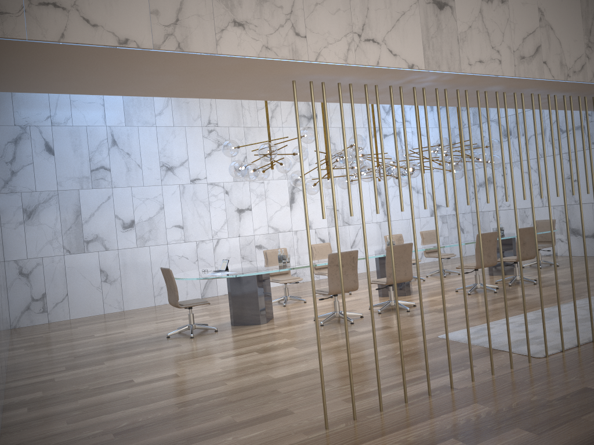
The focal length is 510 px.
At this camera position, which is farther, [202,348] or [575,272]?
[575,272]

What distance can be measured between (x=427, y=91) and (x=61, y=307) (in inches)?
324

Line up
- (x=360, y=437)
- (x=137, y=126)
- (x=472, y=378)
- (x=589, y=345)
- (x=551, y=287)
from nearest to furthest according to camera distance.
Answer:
(x=360, y=437), (x=472, y=378), (x=589, y=345), (x=551, y=287), (x=137, y=126)

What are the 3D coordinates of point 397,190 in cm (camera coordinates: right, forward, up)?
(269, 1385, 87)

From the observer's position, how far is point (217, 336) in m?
7.07

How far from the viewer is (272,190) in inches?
475

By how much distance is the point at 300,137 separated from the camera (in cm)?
359

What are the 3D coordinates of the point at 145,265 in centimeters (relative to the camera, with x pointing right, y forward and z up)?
(-313, 1062, -88)

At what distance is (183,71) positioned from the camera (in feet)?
10.9

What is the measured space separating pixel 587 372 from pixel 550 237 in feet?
25.0

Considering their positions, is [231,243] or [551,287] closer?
[551,287]

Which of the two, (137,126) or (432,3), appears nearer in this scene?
(432,3)

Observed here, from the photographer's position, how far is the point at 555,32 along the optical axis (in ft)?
15.0

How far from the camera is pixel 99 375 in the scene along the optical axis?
5.59 m

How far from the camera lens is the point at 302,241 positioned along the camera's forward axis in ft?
40.7

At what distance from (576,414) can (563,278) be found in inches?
252

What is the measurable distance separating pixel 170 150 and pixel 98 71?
314 inches

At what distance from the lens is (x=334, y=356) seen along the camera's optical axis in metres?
5.49

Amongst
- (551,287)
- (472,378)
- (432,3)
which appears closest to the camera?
(432,3)

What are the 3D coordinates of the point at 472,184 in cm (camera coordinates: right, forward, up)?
(513, 1503, 111)

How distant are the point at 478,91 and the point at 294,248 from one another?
8191mm

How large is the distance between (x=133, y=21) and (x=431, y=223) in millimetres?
12510

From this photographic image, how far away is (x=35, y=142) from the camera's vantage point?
9.74 metres
